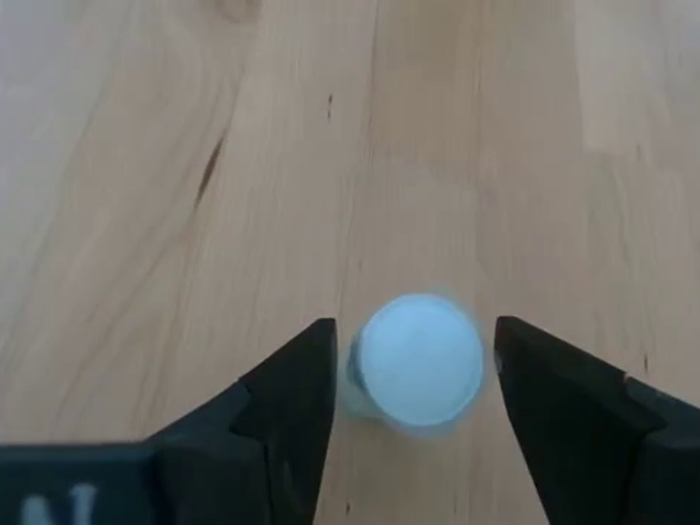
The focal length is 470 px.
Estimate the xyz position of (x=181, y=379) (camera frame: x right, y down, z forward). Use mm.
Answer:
(-50, 35, 145)

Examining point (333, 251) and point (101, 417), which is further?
point (333, 251)

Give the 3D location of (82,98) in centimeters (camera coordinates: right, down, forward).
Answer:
(-9.5, -5.8, 17.1)

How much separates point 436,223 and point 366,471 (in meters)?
0.087

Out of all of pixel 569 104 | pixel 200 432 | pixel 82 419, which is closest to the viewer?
pixel 200 432

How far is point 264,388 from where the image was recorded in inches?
2.82

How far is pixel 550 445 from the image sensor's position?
0.273 ft

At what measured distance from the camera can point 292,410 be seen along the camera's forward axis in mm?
68

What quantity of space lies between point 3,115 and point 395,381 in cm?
16.5

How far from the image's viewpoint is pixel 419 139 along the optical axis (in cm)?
18.3

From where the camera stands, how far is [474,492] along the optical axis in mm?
143

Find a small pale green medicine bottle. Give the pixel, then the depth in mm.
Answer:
(417, 360), 90 mm

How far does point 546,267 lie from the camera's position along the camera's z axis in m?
0.172

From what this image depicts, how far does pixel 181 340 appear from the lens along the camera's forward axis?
0.149 meters

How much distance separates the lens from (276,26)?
19.2 centimetres

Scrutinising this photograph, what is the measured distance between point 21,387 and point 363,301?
0.338 feet

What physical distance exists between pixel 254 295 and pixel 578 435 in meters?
0.108

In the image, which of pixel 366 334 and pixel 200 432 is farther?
pixel 366 334
